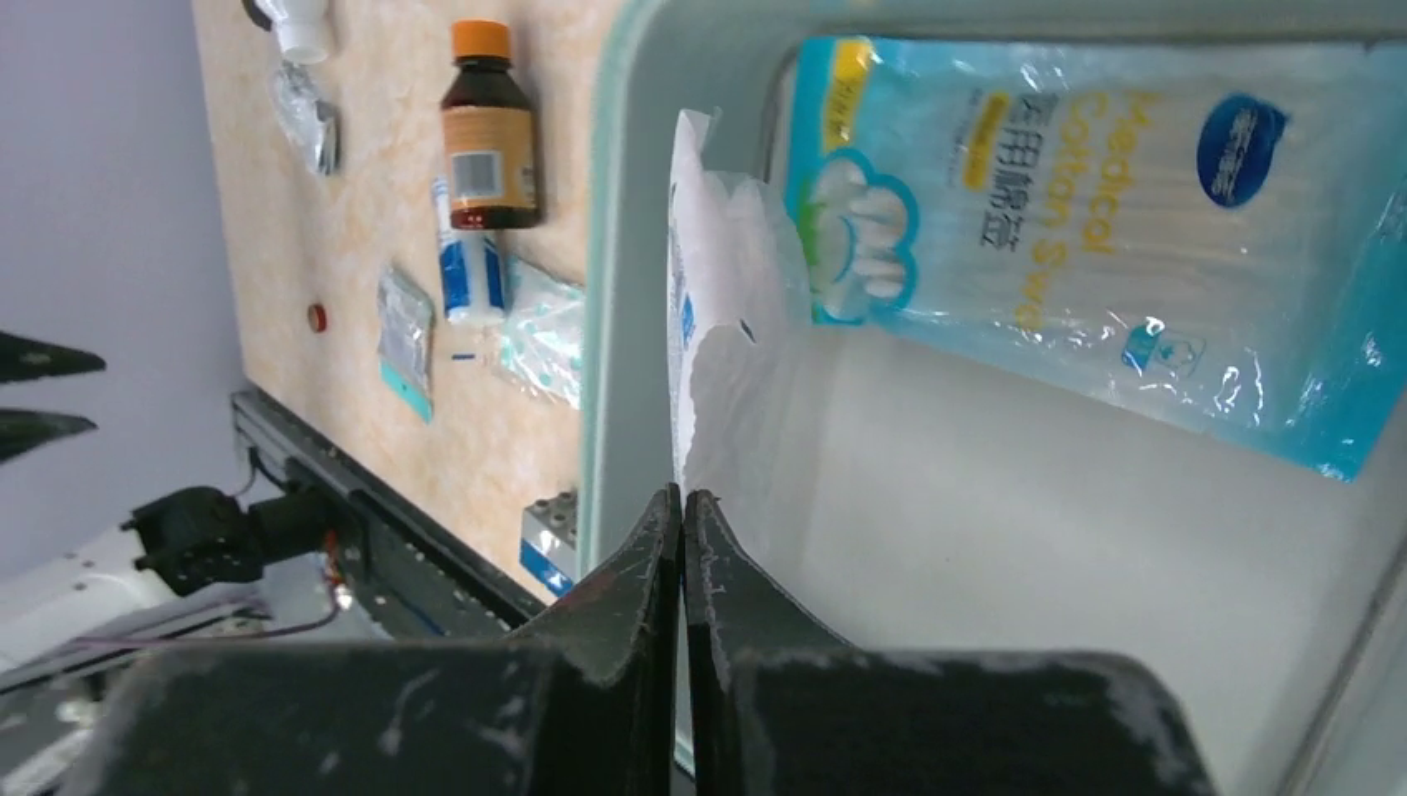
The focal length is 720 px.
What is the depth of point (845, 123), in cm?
22.2
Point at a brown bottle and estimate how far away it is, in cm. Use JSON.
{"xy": [485, 108], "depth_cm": 34.5}
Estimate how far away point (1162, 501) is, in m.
0.20
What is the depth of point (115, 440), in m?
0.83
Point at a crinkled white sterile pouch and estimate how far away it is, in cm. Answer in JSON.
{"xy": [740, 315], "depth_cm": 14.3}
